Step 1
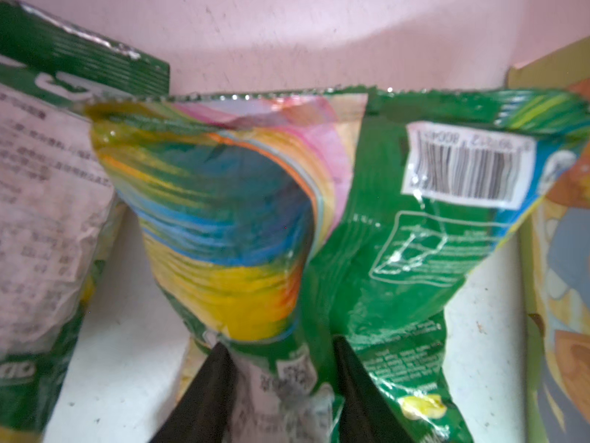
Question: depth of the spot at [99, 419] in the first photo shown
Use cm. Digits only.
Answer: 10.1

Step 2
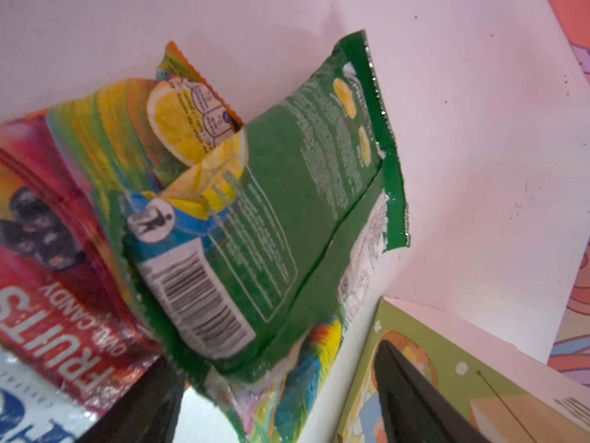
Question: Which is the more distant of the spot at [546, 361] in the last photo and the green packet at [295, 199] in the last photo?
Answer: spot at [546, 361] in the last photo

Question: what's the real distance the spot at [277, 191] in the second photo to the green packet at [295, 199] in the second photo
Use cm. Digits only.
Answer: 0.9

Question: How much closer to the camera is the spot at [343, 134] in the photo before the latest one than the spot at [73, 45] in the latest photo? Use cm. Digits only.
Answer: 2.8

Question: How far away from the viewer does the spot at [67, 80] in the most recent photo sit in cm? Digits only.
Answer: 8.8

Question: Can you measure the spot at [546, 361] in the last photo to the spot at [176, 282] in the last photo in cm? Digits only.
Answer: 67.6

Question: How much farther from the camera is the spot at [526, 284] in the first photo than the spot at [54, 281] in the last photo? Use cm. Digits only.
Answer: 5.8

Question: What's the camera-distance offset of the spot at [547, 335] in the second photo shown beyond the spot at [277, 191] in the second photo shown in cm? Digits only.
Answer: 37.8

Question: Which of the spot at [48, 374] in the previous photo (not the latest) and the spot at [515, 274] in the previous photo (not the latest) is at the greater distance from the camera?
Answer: spot at [515, 274] in the previous photo (not the latest)

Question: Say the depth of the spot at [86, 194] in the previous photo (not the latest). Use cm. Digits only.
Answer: 7.2

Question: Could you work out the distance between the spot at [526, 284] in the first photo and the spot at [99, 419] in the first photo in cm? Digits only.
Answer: 20.2

